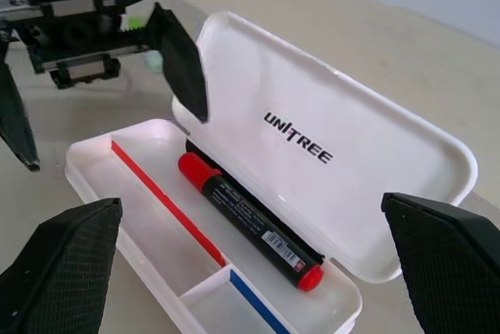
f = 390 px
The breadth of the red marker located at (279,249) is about 1.6 centimetres.
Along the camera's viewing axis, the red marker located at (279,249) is 22.0 centimetres out.
